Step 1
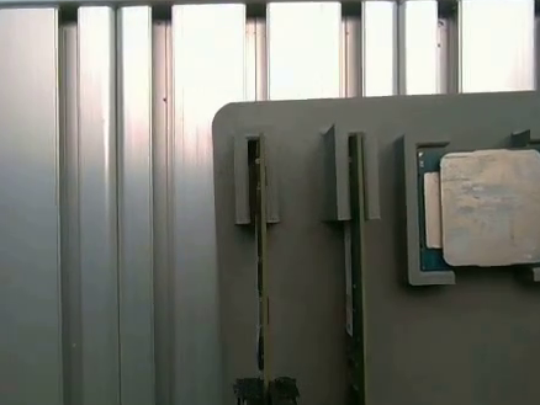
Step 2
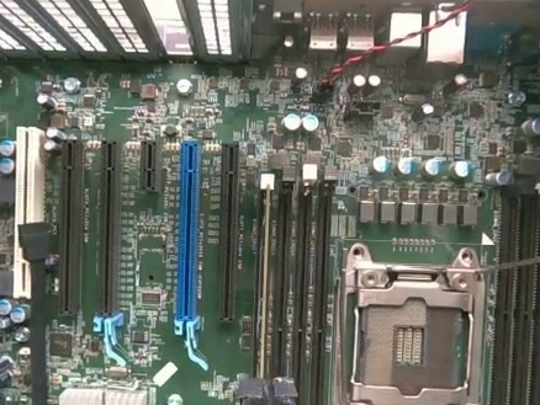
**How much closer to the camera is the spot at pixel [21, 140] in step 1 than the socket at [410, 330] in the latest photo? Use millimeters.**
52 mm.

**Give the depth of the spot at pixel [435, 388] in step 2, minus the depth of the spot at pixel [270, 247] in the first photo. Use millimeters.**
55 mm.

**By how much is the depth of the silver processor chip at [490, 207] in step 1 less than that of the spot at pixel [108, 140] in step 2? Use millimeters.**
52 mm.

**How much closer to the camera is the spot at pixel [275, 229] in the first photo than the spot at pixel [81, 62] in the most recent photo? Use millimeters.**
52 mm.

